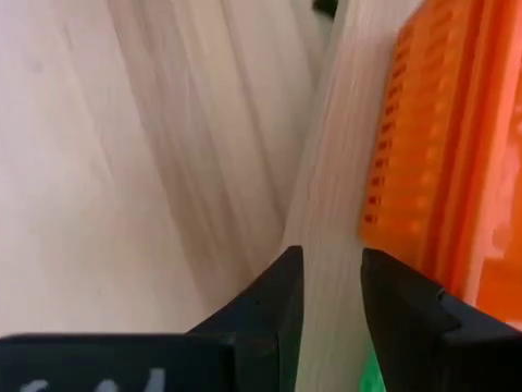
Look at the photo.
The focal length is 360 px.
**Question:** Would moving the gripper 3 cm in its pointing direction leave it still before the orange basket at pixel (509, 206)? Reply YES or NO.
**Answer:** YES

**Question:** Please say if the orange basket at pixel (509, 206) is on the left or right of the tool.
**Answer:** right

